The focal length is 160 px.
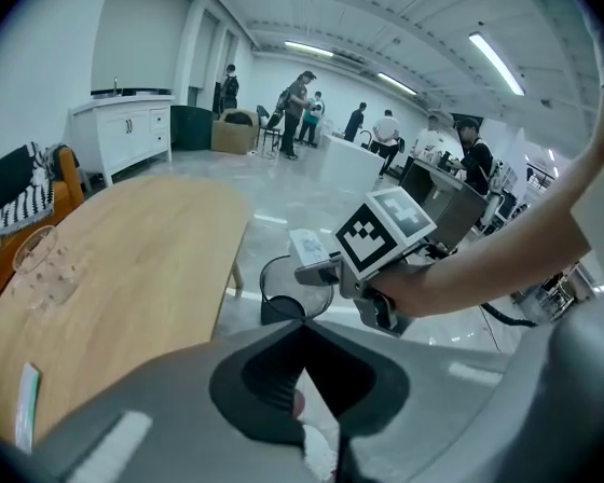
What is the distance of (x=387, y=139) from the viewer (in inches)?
124.25

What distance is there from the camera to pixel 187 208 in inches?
13.13

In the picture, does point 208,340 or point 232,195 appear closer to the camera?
point 208,340

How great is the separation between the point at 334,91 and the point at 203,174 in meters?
4.583

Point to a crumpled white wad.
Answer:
[320,442]

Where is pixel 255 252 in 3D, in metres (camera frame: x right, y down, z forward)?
(-0.263, 0.064, 0.897)

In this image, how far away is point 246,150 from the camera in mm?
2298

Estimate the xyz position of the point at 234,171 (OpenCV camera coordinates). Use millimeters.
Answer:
(-776, -801, 1717)

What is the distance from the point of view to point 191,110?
1.583 metres

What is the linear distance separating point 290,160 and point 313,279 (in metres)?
2.846

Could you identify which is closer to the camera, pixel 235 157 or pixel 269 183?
pixel 269 183

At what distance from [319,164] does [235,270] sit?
208.6cm

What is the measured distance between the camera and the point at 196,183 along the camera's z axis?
431 millimetres

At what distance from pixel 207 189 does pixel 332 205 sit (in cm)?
137.5

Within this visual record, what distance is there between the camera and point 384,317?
185 mm

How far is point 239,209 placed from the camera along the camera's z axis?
38.2cm

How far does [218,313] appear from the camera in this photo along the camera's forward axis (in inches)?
7.76

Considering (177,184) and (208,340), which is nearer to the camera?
(208,340)
